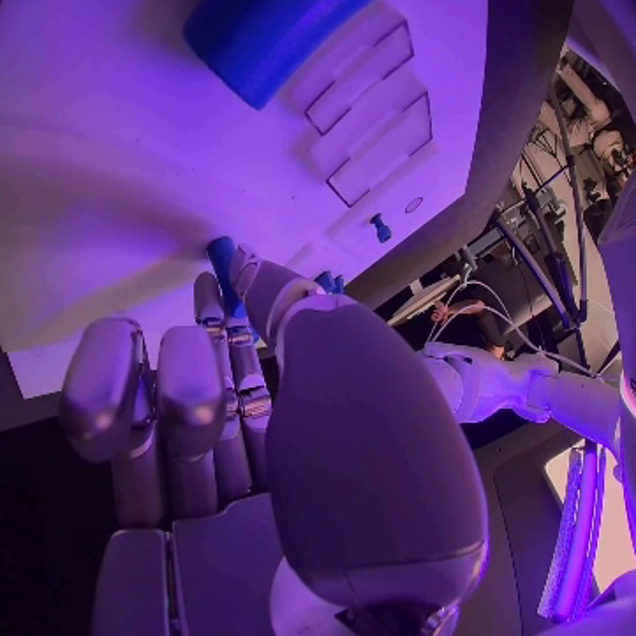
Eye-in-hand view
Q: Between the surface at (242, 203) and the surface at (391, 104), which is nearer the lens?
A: The surface at (391, 104).
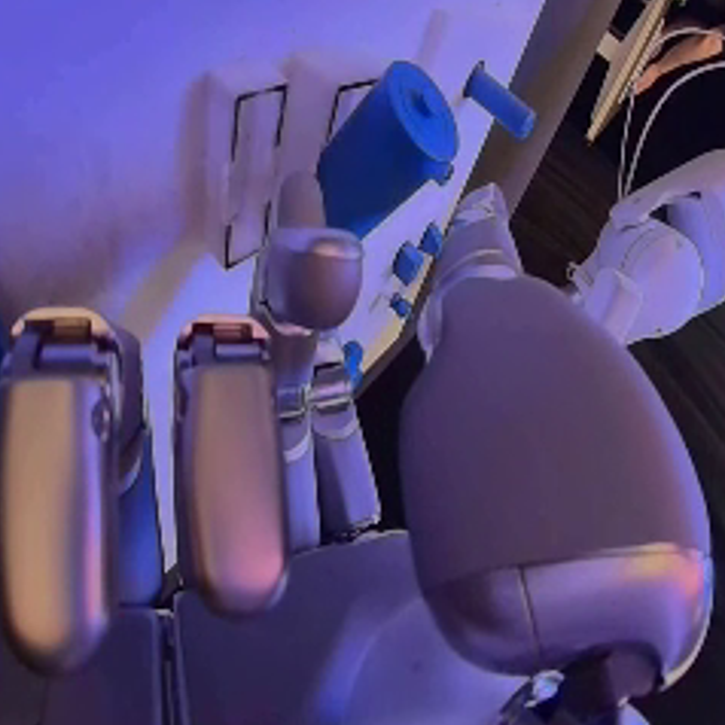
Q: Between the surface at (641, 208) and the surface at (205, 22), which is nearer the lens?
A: The surface at (205, 22).
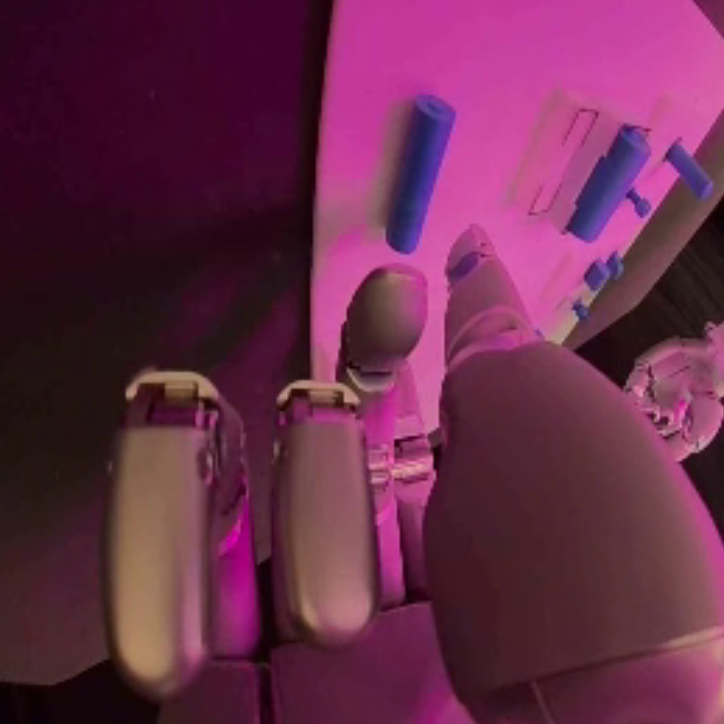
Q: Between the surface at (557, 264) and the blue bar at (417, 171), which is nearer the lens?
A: The blue bar at (417, 171).
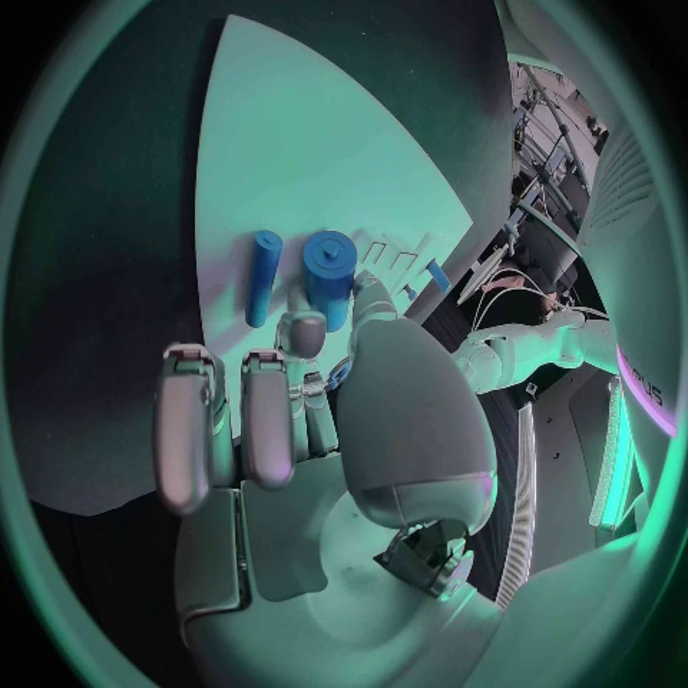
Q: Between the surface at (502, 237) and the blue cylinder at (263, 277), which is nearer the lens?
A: The blue cylinder at (263, 277).
